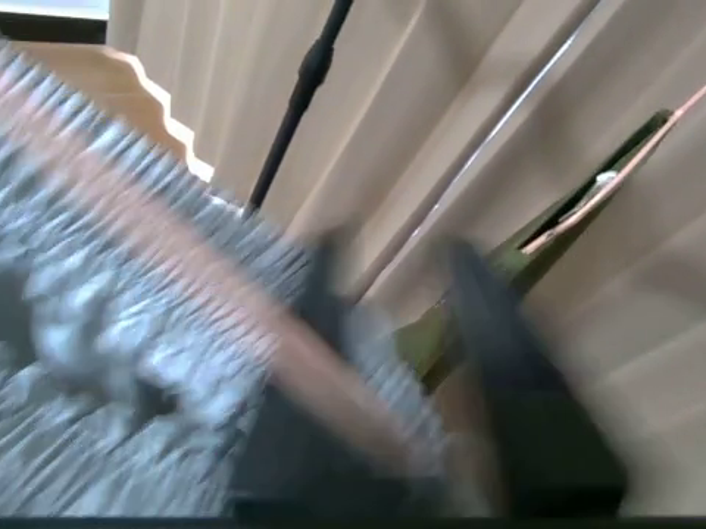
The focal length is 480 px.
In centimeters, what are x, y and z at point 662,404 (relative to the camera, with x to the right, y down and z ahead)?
(41.3, 18.8, 62.5)

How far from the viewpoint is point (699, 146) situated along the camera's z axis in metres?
0.480

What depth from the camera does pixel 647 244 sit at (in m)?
0.559

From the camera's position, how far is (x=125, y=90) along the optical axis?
141.0 cm

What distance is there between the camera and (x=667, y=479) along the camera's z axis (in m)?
0.661

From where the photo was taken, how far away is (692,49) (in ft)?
1.486

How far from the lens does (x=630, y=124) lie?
52.1cm

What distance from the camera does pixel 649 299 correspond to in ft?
1.914

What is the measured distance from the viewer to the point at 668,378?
604 millimetres

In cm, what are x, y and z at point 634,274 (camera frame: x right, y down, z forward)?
(35.0, 1.2, 58.5)

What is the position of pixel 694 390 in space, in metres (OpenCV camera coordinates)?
(0.429, 0.158, 0.586)

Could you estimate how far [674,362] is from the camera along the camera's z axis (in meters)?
0.591
